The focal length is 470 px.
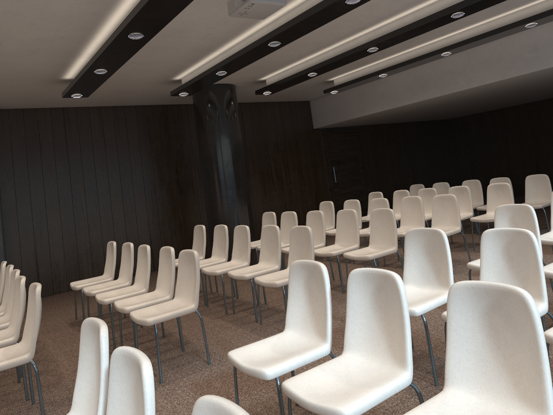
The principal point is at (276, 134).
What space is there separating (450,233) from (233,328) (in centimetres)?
288

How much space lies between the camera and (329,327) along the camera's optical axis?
103 inches

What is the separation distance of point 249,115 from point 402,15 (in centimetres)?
532

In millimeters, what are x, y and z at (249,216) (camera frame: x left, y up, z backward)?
(462, -1418, -8185)

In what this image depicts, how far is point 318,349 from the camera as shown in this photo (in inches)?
101

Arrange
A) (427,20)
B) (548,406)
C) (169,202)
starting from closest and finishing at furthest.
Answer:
(548,406) → (427,20) → (169,202)

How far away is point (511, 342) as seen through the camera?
5.86 feet

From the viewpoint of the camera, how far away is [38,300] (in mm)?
3261

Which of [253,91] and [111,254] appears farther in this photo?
[253,91]

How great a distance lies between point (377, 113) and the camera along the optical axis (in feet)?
33.0

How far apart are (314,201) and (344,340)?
874cm

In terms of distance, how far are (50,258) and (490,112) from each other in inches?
460

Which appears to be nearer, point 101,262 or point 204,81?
point 204,81

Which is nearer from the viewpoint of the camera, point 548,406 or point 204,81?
point 548,406

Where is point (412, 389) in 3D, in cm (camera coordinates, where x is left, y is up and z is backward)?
(-85, -159, -295)

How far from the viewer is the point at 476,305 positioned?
1.91 m

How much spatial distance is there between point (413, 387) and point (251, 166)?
27.4 feet

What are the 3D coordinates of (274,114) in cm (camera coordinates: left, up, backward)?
(6, 45, -1090)

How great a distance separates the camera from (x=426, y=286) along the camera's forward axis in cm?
345

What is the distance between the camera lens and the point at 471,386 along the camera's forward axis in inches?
73.6

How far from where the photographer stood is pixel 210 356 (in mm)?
3998

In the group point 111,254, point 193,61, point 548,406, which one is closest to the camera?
point 548,406

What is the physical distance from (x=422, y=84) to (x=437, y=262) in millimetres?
5911
